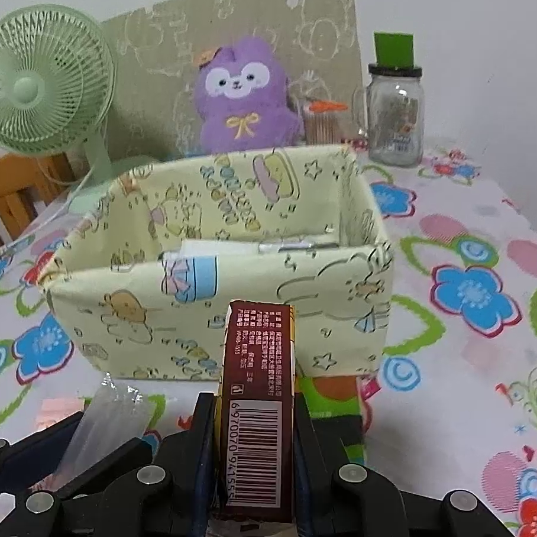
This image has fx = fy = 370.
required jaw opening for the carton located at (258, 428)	21 mm
